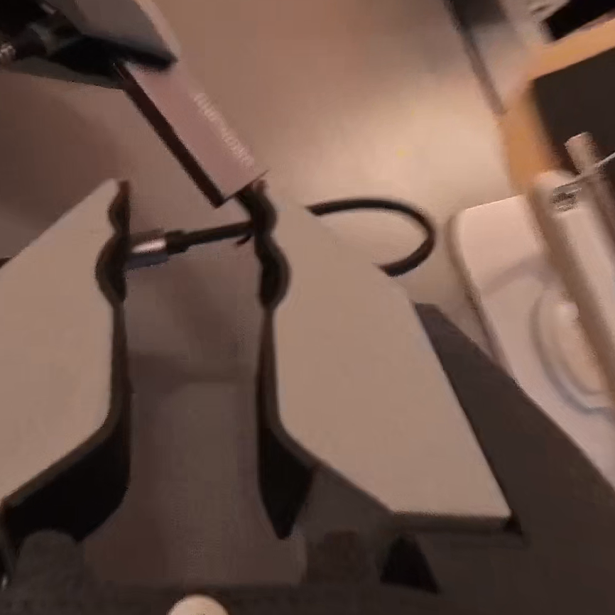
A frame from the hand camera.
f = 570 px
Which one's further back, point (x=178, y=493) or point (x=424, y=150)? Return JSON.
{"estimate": "point (x=424, y=150)"}
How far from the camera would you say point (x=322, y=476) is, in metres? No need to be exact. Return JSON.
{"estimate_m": 0.07}
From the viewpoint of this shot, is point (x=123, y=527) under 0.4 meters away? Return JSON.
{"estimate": true}
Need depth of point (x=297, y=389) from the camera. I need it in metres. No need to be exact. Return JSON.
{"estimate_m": 0.08}
